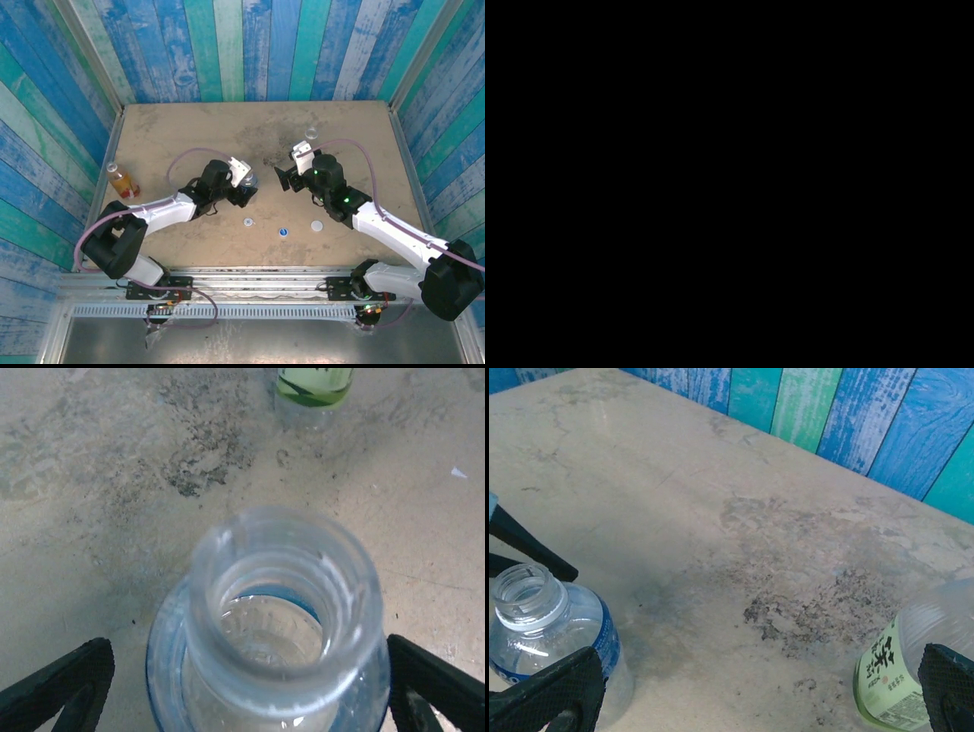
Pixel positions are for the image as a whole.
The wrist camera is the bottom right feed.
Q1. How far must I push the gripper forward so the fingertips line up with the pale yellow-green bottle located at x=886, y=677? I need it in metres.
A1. ~0.085 m

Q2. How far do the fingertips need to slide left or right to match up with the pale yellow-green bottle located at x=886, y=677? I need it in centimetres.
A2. right by 8.5 cm

